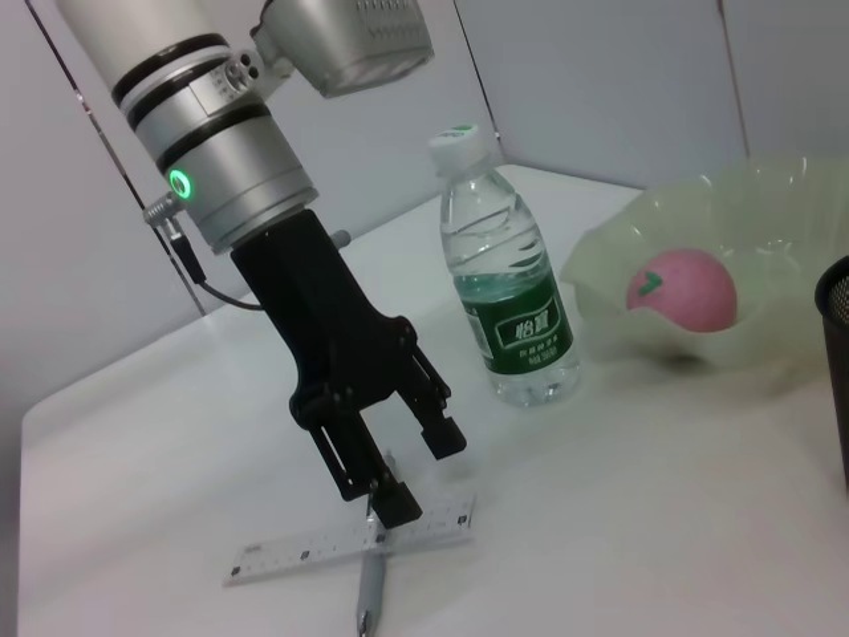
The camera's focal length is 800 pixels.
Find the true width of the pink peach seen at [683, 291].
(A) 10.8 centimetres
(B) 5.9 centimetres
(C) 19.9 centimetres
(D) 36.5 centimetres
B
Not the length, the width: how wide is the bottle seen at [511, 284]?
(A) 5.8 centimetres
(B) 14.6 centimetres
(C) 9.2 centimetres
A
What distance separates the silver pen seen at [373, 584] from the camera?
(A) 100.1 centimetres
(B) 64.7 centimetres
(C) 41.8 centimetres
C
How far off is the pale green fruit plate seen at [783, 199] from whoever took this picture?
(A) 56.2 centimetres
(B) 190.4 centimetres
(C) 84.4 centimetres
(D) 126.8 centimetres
A
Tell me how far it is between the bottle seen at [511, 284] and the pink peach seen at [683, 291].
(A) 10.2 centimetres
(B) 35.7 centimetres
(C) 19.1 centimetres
A
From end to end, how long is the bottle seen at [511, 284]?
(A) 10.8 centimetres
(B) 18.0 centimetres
B
